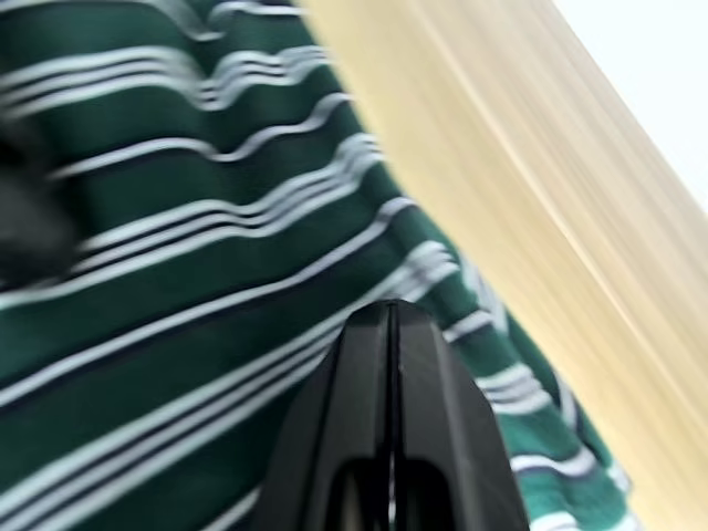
Query: How far into the scene is the surface at (232, 170), counting from the camera, in inches?
Result: 4.2 inches
Query: Distance of the surface at (241, 162) from the lens, in inches?
Result: 4.3 inches
Query: For this image, determine the depth of the surface at (334, 391). In inches, please.
Result: 2.4 inches
Query: How far does the camera sit from the surface at (375, 228), in inches?
Result: 4.5 inches
Query: How far is the surface at (363, 205) from where the picture was taken, in inches?
Result: 4.5 inches
Query: If I drew a straight line from the surface at (475, 355) to the surface at (375, 228), how long would it be, in inches?
Result: 2.0 inches
